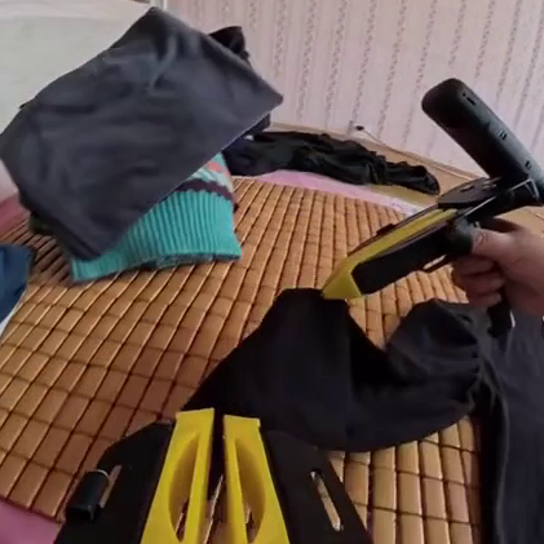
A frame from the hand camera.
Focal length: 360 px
Measure how far pixel (186, 389) and the bamboo mat @ (118, 348) are from each other. Answer in centimetres. Write "unknown" for anything that's not in the picture.
9.7
Estimate how far pixel (145, 91) lies from pixel (94, 301) in the physical scene. Answer in centimetres.
28.3
Pixel (155, 374) or pixel (213, 104): which one is nearer the camera?
pixel (155, 374)
